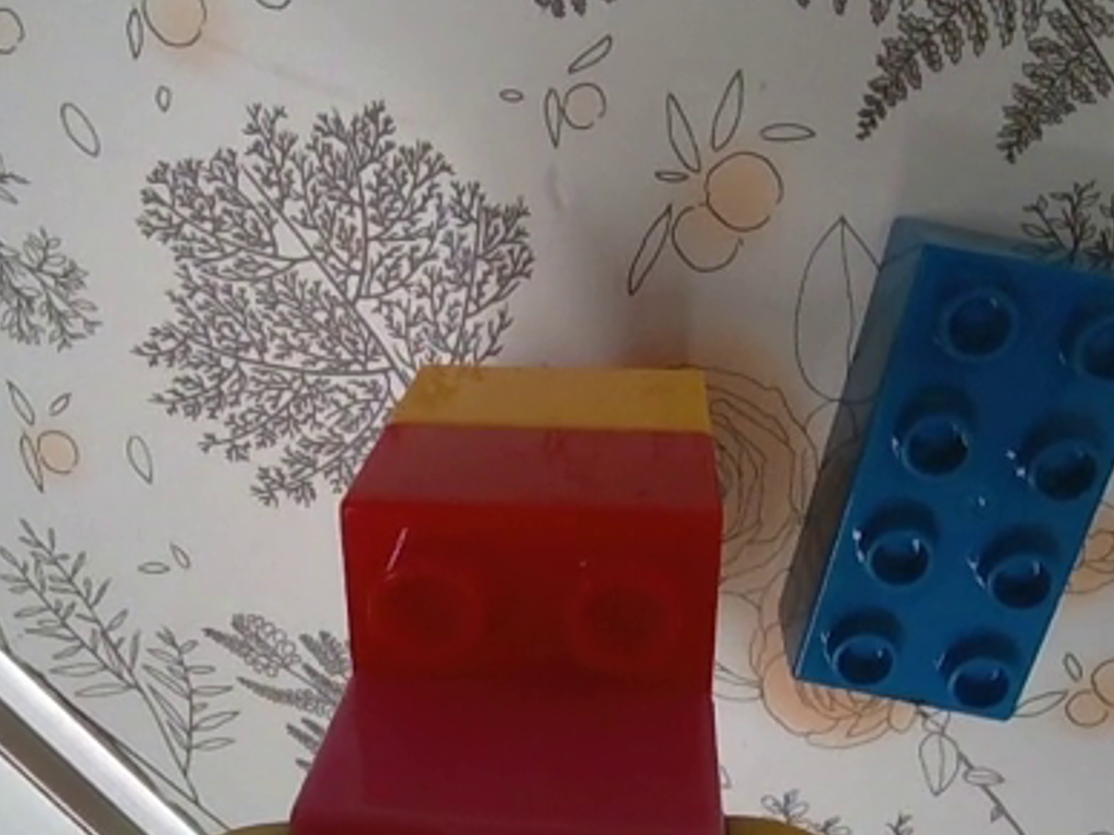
**Question:** To switch this shot from landscape to portrait, suppose you rotate it a quarter turn to the left, counterclockwise. Would the blue oblong brick at pixel x=980, y=469 then sit above or below the red brick at pixel x=535, y=543? Answer in JSON.
**Answer:** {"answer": "above"}

**Question:** If both were the same real size, which would look smaller in the photo: the blue oblong brick at pixel x=980, y=469 or the red brick at pixel x=535, y=543? Answer in JSON.
**Answer:** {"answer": "the blue oblong brick"}

**Question:** If the red brick at pixel x=535, y=543 were slid straight toward the blue oblong brick at pixel x=980, y=469, would it move left or right across the image? Answer in JSON.
**Answer:** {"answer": "right"}

